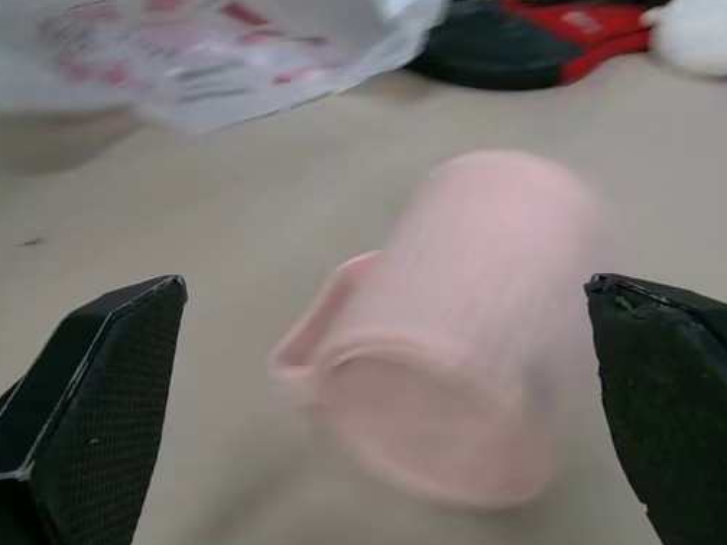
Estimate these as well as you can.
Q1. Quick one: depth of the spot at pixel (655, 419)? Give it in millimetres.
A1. 82 mm

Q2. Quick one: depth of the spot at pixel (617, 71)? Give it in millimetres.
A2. 499 mm

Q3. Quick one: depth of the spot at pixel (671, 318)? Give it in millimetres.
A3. 79 mm

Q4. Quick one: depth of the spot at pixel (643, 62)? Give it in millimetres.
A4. 521 mm

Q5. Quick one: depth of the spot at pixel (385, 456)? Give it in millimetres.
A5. 166 mm

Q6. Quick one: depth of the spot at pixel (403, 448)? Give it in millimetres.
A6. 161 mm

